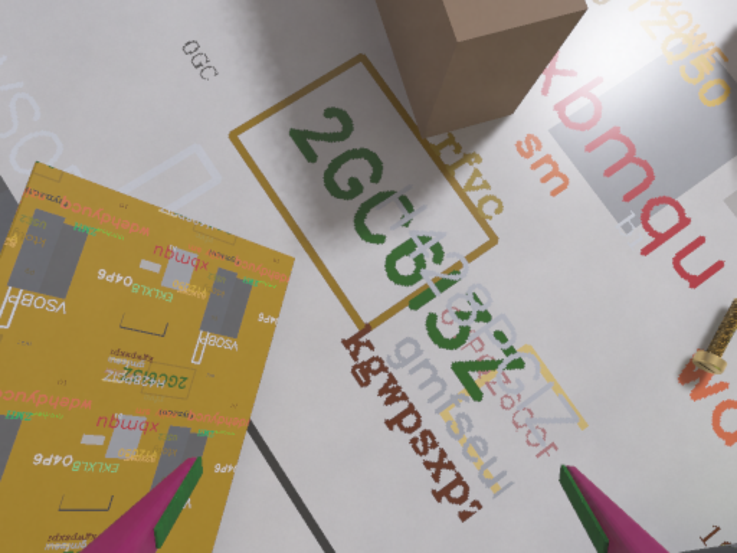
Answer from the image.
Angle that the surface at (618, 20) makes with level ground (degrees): 0 degrees
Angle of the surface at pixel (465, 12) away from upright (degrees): 90 degrees
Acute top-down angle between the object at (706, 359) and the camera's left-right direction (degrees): 56 degrees
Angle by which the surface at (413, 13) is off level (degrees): 90 degrees
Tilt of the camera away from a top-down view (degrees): 9 degrees
